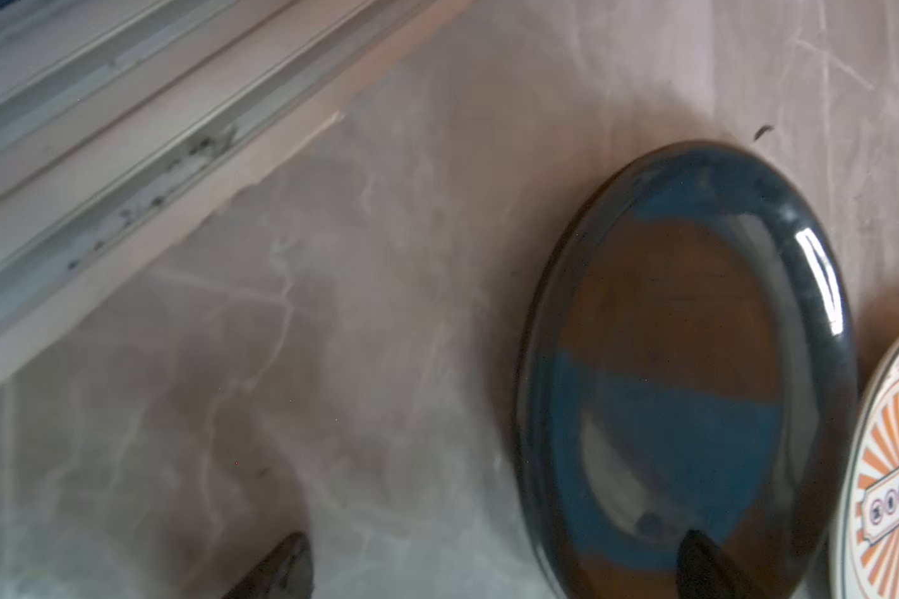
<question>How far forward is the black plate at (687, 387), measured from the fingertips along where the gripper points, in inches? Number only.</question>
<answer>2.3</answer>
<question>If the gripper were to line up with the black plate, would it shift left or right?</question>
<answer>right</answer>
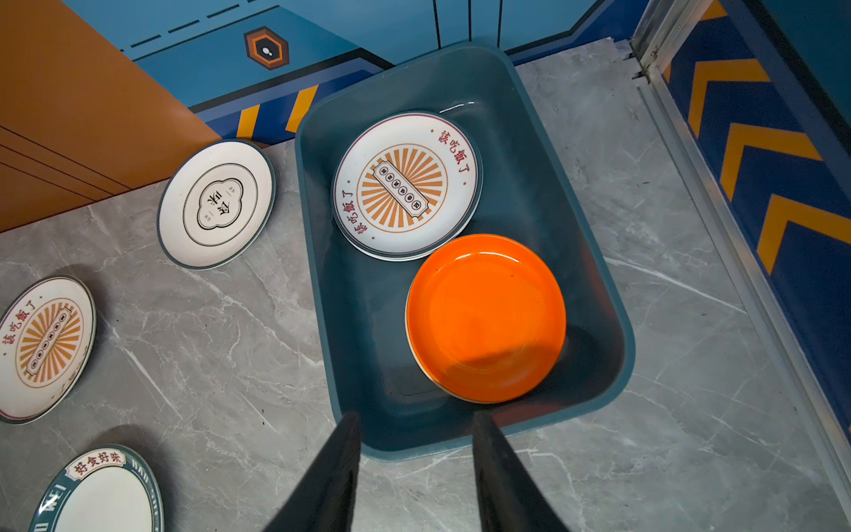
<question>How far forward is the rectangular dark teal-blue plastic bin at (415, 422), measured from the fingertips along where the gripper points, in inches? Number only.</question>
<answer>5.2</answer>
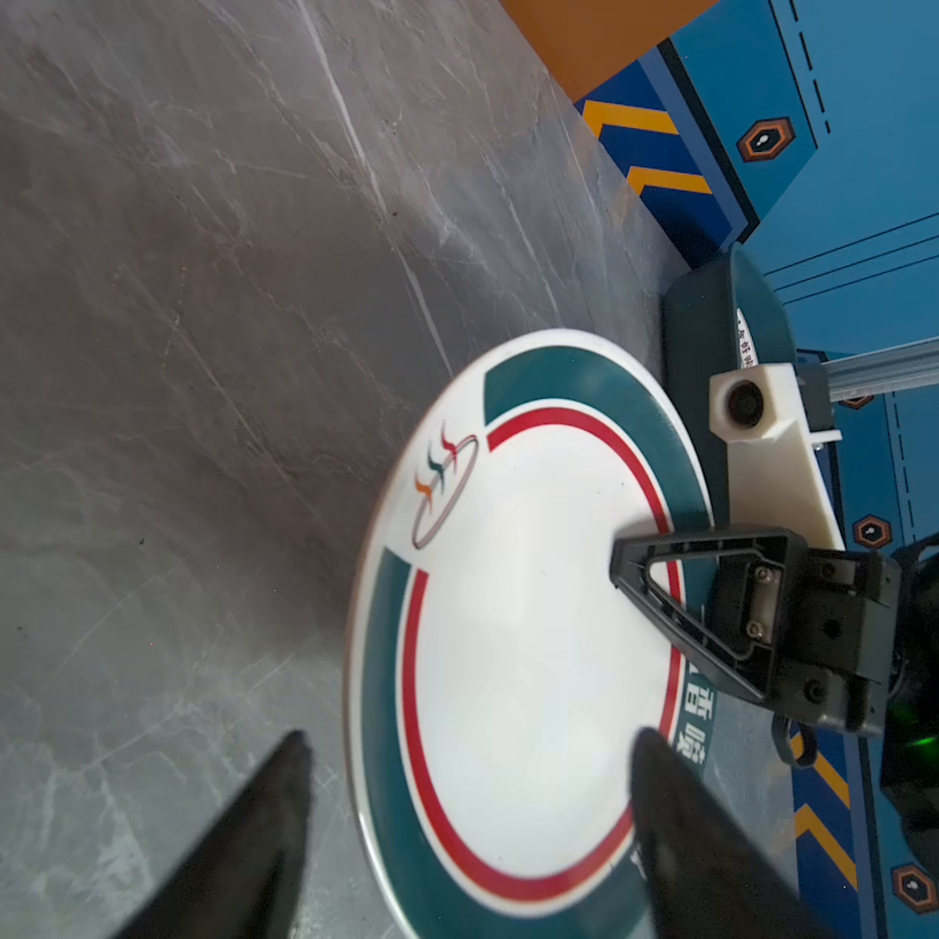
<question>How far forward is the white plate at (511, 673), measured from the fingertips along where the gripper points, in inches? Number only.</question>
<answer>2.2</answer>
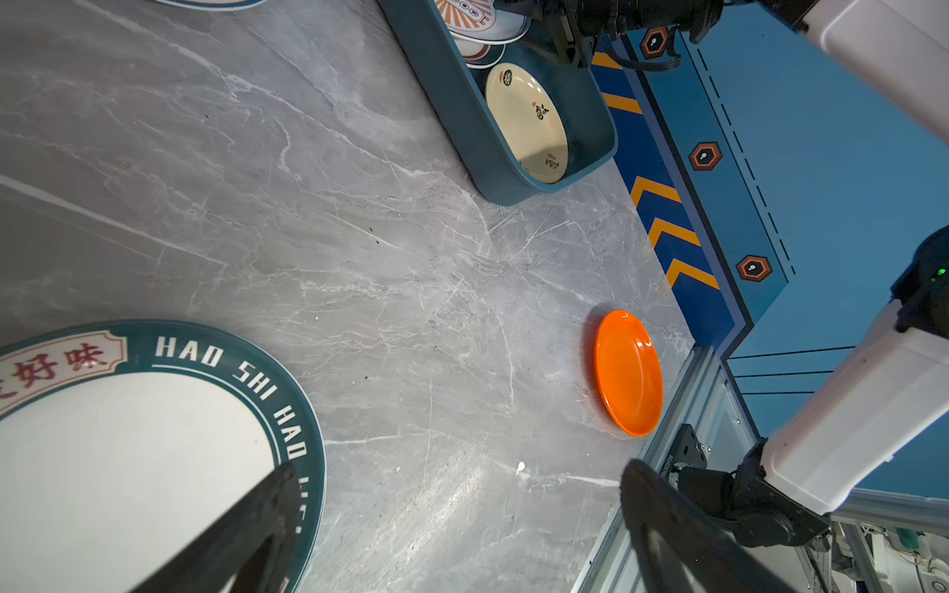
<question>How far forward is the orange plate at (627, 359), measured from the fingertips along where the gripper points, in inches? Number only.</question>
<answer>12.0</answer>
